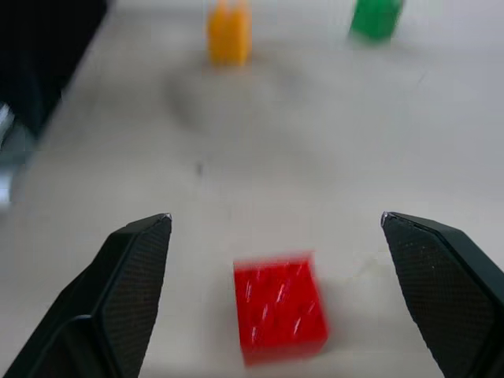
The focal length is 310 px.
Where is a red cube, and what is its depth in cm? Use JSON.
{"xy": [280, 305], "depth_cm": 10.8}
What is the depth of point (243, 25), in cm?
24.3
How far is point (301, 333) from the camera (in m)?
0.103
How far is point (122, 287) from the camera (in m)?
0.064
